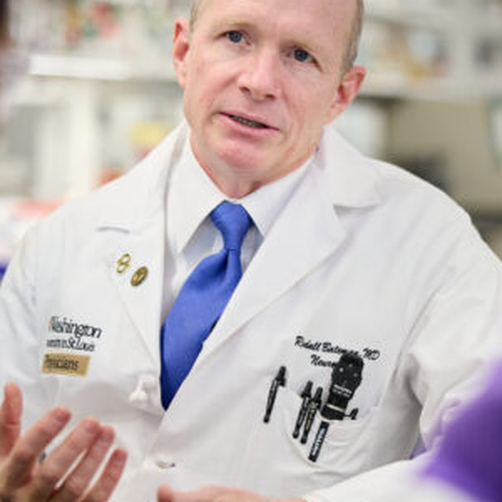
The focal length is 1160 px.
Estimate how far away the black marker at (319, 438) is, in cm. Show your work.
Edges: (325, 420), (311, 462)
True span parallel to the image plane ≈ 6.2 cm
Apparent span = √((325 - 311)² + (462 - 420)²) = 44 px
Distance = focal length × true span / apparent span = 1160 × 6.2 / 44 = 163.5 cm
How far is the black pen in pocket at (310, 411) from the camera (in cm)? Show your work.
Edges: (314, 383), (303, 445)
True span parallel to the image plane ≈ 8.8 cm
Apparent span = √((314 - 303)² + (445 - 383)²) = 63 px
Distance = focal length × true span / apparent span = 1160 × 8.8 / 63 = 162.0 cm
